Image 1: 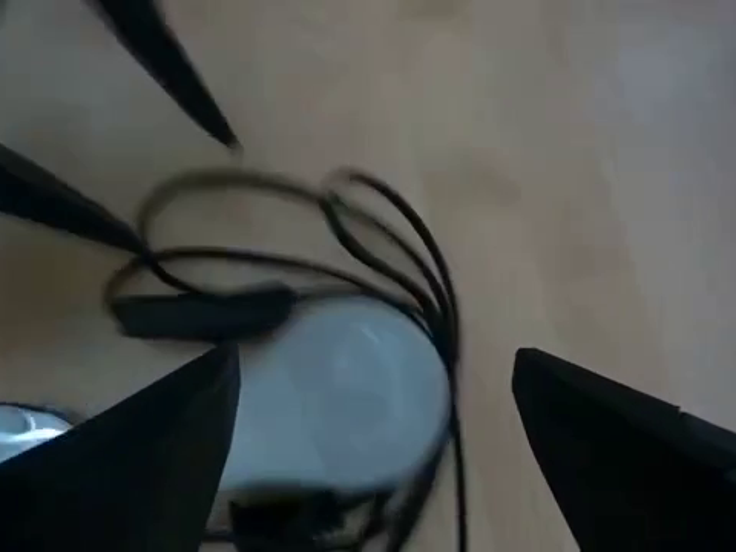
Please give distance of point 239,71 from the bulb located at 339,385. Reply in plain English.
About 145mm, straight-line.

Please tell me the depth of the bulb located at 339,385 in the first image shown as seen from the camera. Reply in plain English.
I'd say 189mm.

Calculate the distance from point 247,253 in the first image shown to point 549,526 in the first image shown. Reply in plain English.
About 151mm apart.

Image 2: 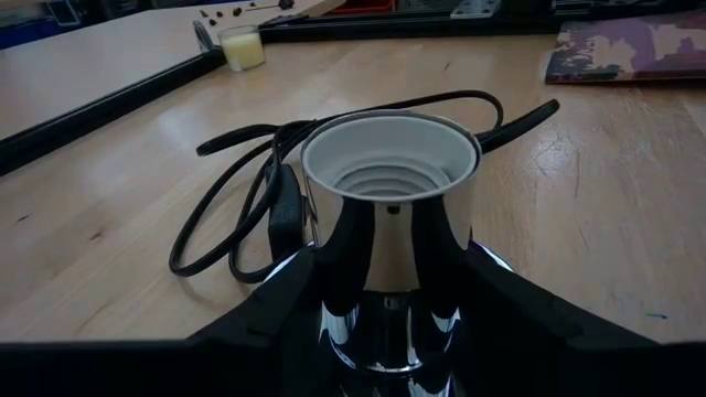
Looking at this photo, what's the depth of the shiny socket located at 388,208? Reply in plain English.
It's roughly 73mm from the lens.

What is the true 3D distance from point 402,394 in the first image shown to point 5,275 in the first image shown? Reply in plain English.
It's about 161mm.

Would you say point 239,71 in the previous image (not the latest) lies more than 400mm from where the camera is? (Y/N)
N

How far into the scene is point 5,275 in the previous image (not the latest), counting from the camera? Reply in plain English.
I'd estimate 182mm.

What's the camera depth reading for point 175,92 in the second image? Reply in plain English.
Its depth is about 396mm.

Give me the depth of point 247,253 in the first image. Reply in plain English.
Close to 198mm.

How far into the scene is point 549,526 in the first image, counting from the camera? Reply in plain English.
Looks like 182mm.

